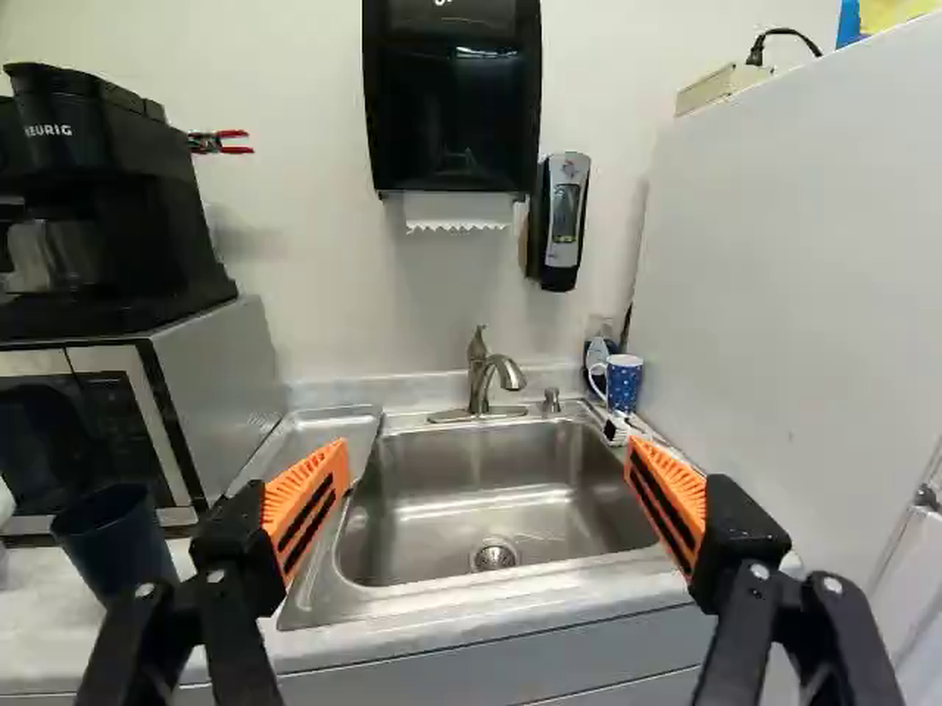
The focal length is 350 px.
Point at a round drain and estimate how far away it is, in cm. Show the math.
Pixel: (495, 555)
Edge pixels: (471, 557), (515, 551)
Span in the image = sqrt((515 - 471)**2 + (557 - 551)**2) = 44 px
Real span ~ 9.7 cm
Distance = focal length * real span / span in the image = 350 * 9.7 / 44 = 77.2 cm
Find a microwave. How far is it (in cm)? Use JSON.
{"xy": [165, 408], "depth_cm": 48.0}
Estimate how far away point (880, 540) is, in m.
0.401
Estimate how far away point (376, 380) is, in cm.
92.6
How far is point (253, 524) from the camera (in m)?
0.114
